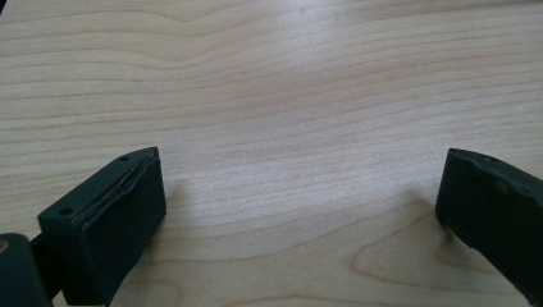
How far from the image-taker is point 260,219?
0.317 ft

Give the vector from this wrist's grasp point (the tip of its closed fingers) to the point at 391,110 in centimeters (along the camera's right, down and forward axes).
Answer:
(3.9, -2.4, 0.2)

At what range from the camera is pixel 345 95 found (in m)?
0.118

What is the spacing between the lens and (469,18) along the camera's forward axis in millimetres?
136

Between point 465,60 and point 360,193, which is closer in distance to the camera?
point 360,193

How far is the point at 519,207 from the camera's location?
61 millimetres

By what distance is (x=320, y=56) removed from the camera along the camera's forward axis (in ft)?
0.416

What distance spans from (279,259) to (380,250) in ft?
0.111

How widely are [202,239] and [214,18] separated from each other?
0.107 metres

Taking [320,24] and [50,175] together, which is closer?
[50,175]

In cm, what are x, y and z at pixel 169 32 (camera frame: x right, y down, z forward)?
(-4.9, -5.9, 13.4)

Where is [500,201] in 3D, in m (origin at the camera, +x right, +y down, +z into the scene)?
(0.054, 0.012, 0.065)

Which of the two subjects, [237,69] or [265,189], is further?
[237,69]

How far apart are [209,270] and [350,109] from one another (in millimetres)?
81

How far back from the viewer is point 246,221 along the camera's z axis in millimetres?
96

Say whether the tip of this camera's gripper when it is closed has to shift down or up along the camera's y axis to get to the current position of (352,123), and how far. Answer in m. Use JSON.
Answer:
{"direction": "up", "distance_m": 0.019}

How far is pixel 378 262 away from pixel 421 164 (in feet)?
0.135

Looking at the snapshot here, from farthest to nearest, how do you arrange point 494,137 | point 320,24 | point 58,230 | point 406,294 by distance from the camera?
point 320,24 > point 494,137 > point 406,294 > point 58,230

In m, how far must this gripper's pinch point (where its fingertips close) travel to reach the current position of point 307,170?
0.009

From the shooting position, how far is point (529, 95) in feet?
0.384

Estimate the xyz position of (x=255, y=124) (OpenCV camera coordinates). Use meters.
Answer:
(-0.006, -0.011, 0.112)

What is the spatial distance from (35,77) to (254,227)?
0.120 m

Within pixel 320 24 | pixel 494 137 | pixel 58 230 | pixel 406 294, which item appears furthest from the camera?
pixel 320 24

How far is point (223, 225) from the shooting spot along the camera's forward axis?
9.6 centimetres

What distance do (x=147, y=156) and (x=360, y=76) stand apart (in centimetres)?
9.3

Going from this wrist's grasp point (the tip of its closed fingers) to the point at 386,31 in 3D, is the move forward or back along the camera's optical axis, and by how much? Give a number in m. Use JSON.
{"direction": "forward", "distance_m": 0.021}

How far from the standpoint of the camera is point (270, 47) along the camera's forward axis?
129 millimetres
